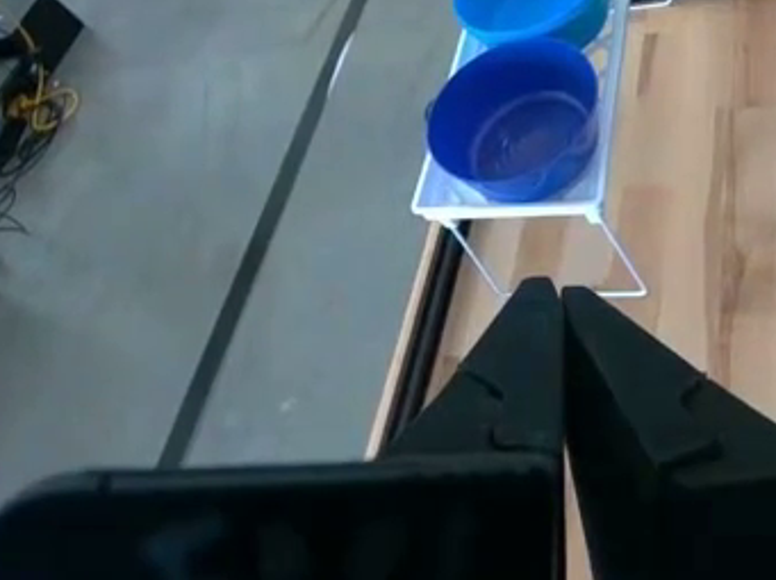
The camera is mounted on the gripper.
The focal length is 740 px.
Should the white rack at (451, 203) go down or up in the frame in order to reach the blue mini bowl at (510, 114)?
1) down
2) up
2
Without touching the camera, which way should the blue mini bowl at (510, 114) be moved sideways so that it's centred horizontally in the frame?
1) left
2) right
1
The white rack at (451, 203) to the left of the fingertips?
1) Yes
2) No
1
